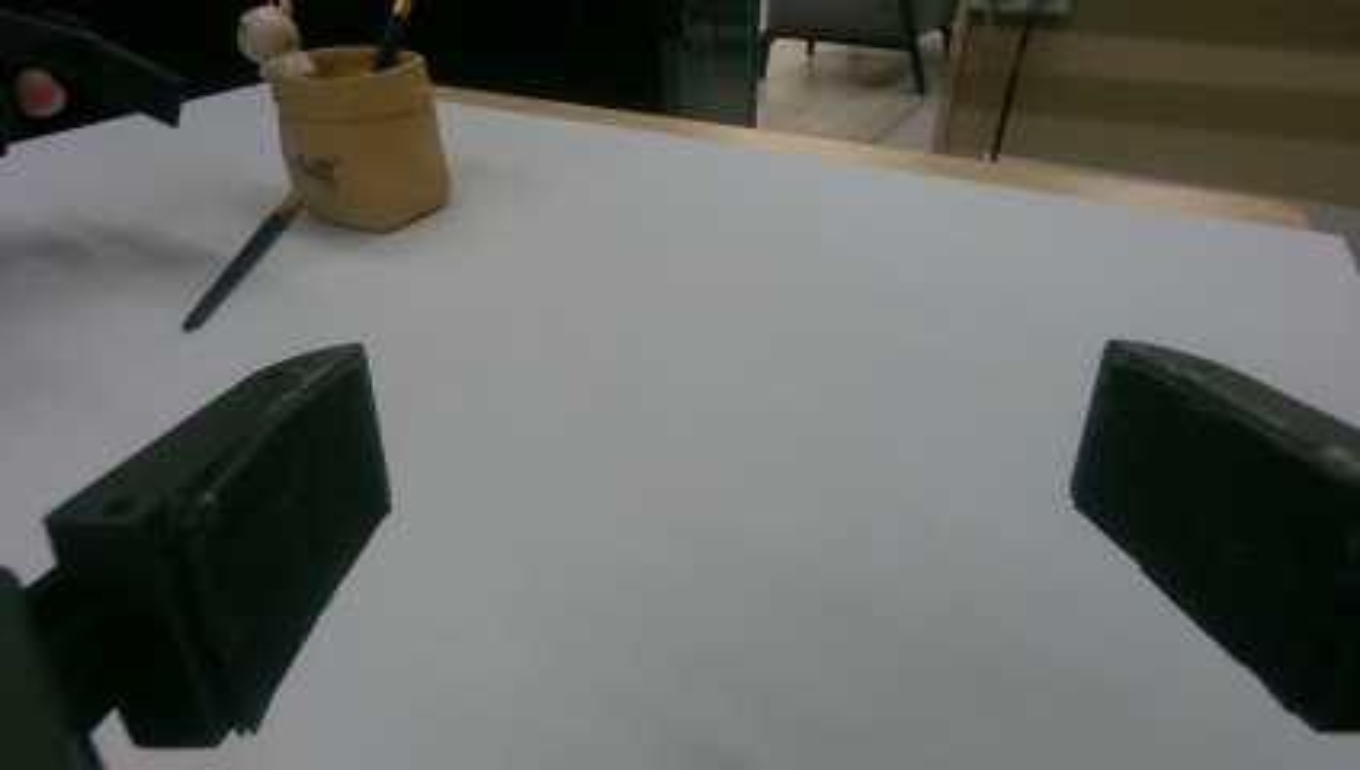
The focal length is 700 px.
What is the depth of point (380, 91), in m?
0.330
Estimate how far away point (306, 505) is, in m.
0.072
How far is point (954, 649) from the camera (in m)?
0.163
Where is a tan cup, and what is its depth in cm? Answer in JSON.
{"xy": [360, 142], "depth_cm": 33.9}
